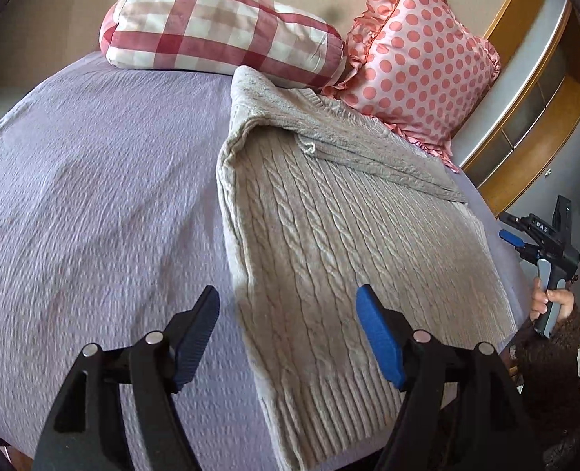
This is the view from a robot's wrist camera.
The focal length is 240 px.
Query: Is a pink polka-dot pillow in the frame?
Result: yes
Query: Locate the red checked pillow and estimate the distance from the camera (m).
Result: (219, 37), 0.24 metres
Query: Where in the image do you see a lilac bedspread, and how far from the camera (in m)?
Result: (93, 208), 0.12 metres
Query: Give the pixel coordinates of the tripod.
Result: can't see any tripod
